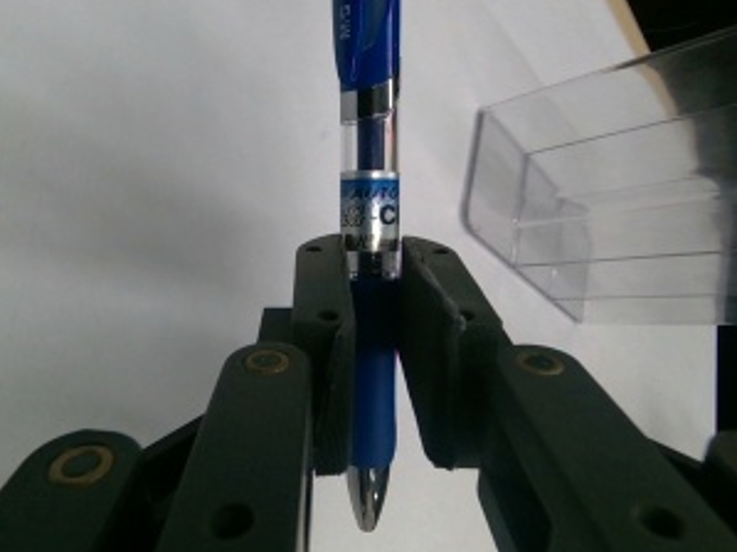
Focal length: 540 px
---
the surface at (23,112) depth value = 10.2cm
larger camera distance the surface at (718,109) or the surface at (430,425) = The surface at (718,109)
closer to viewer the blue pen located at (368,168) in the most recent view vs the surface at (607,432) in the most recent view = The surface at (607,432) in the most recent view
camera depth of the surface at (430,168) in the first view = 20.5cm
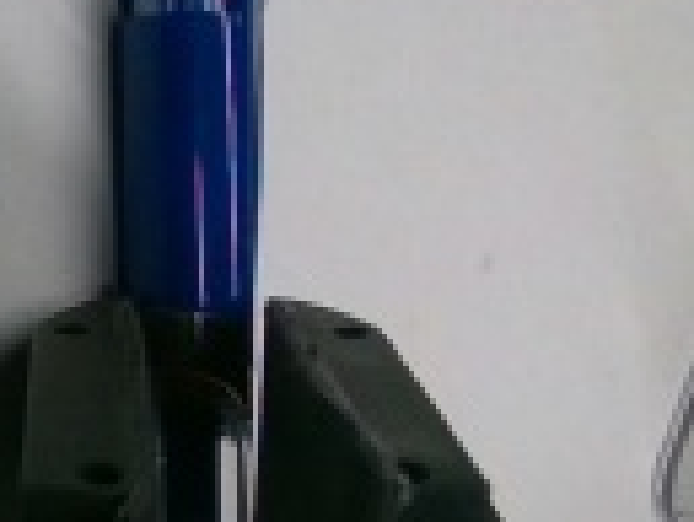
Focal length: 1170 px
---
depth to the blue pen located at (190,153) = 10.4cm
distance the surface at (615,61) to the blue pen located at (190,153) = 10.9cm
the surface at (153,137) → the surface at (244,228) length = 1.6cm
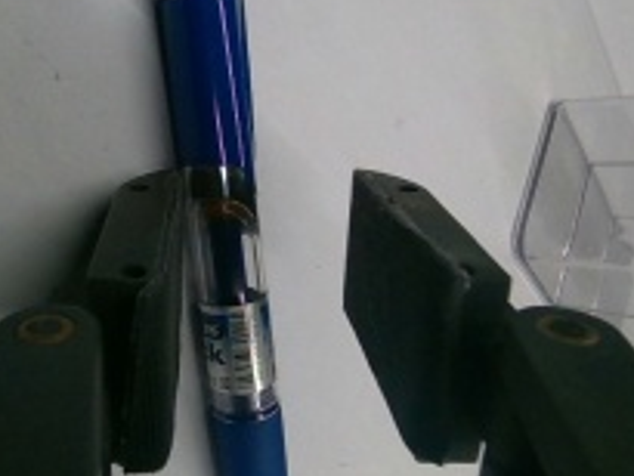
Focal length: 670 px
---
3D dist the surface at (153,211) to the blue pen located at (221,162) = 2.4cm
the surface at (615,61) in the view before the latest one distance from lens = 19.7cm
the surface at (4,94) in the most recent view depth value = 8.5cm
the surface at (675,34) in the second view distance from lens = 21.6cm
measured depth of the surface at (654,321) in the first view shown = 27.0cm
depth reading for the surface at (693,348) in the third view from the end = 49.2cm
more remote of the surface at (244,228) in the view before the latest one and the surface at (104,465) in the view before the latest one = The surface at (244,228) in the view before the latest one
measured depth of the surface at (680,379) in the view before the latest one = 22.9cm
